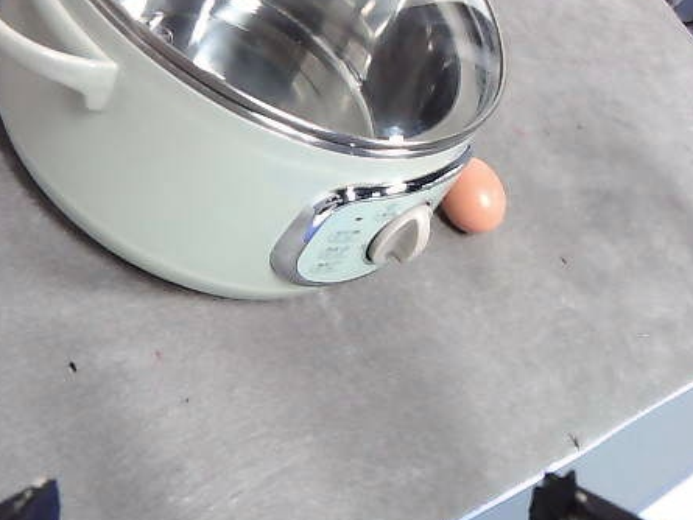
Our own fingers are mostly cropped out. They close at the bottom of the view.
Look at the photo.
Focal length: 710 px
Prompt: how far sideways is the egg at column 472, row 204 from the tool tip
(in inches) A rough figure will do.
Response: 5 inches right

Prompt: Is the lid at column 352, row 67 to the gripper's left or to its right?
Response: right

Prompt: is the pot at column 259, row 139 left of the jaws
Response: yep

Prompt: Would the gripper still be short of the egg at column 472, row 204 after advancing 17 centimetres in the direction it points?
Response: yep

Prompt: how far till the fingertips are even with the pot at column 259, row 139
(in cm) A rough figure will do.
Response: 17 centimetres

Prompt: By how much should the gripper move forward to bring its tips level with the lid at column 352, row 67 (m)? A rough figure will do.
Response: 0.38 metres

